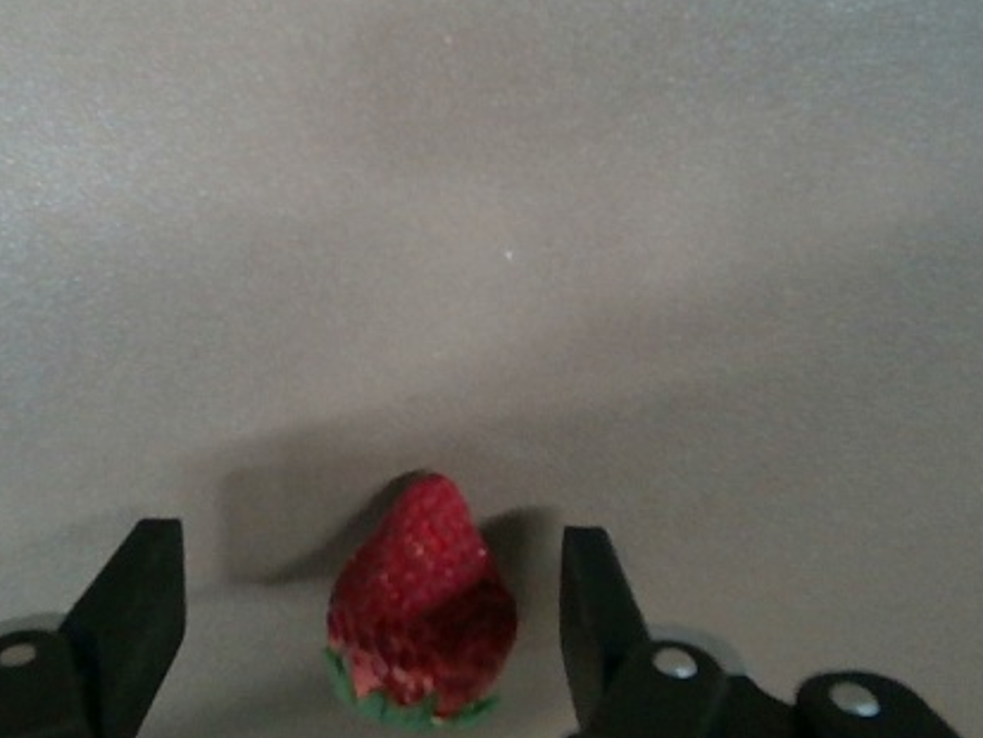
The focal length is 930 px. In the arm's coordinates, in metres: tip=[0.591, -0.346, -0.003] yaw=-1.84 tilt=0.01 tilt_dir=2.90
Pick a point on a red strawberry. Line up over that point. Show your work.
Red strawberry: pixel (422, 603)
Where the gripper would land: (370, 599)
Gap right in the image ≈ 0.010 m
Gap up in the image ≈ 0.007 m
Image right, in the arm's axes = (cos(yaw), sin(yaw)) = (cos(-1.84), sin(-1.84)) = (-0.266, -0.964)
Image up, in the arm's axes = (-sin(yaw), cos(yaw)) = (0.964, -0.266)
Move = gap right × image right + gap up × image up = 0.010 × (-0.266, -0.964) + 0.007 × (0.964, -0.266) = (0.004, -0.012) m
New position = tip + move = (0.591, -0.346) + (0.004, -0.012) = (0.595, -0.358) m
Distance to move = √(0.004² + (-0.012)²) = 0.013 m
Lined up before moving (within 0.02 m)? 0.013 < 0.02, so yes
